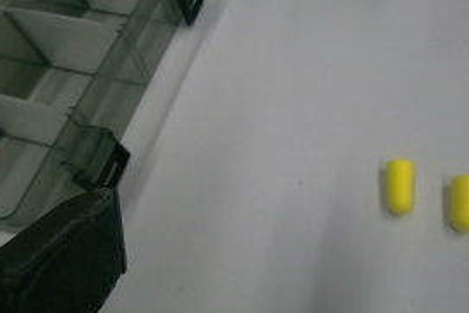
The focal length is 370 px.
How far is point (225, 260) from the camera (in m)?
0.170
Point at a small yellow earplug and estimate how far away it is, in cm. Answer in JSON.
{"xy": [399, 167], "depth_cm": 17.3}
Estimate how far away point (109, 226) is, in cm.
7.8
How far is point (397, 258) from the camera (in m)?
0.168
